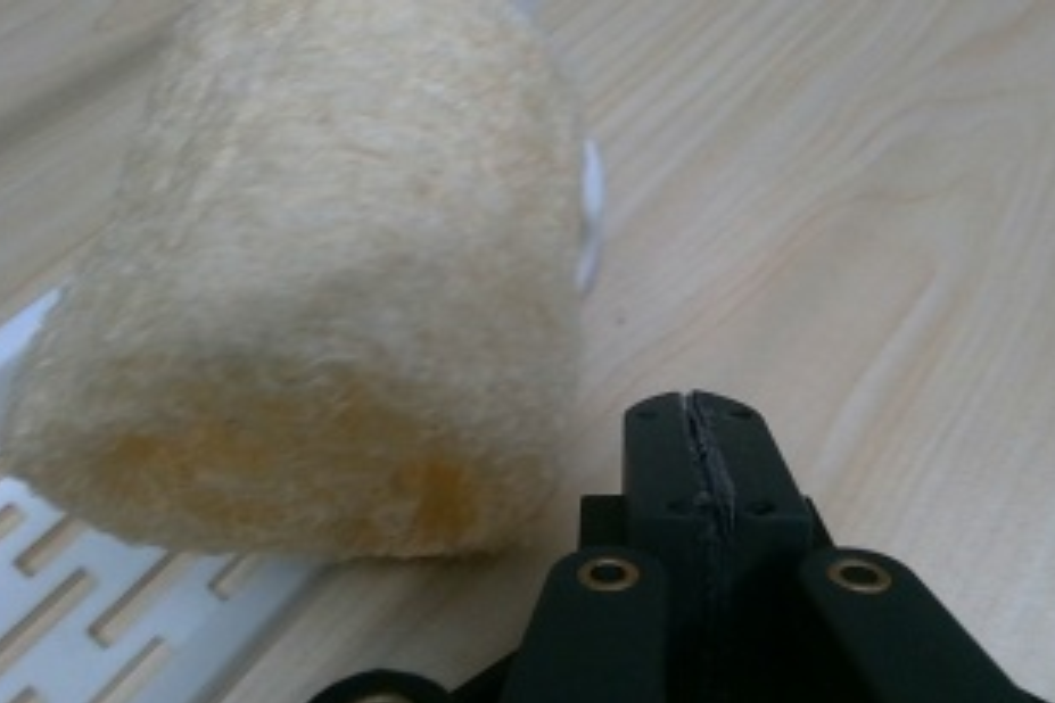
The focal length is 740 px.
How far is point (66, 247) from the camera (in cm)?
14.9
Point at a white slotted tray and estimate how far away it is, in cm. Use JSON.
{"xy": [76, 636], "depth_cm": 11.6}
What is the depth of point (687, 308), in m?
0.152
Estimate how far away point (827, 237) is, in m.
0.163
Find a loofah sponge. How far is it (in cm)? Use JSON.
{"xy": [291, 390], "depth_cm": 7.8}
